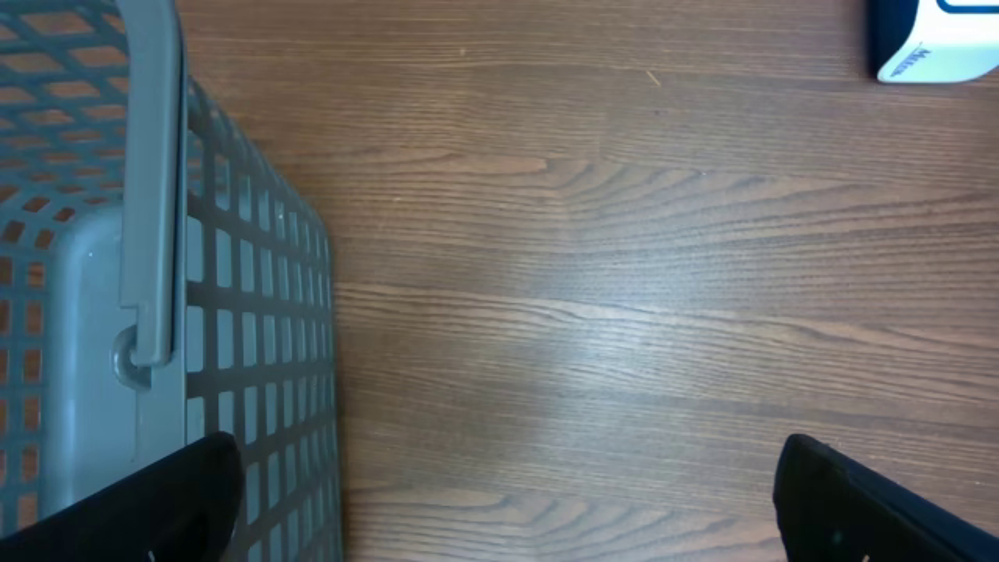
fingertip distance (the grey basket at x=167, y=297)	132 mm.
